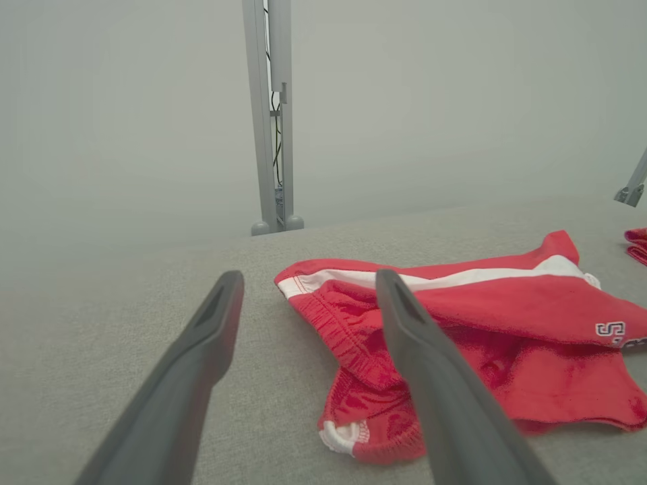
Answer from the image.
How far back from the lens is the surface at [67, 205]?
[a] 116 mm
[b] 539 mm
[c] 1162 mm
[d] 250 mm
b
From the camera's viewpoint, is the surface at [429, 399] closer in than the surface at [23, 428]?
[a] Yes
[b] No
a
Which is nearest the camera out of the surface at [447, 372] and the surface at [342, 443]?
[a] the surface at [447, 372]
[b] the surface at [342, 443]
a
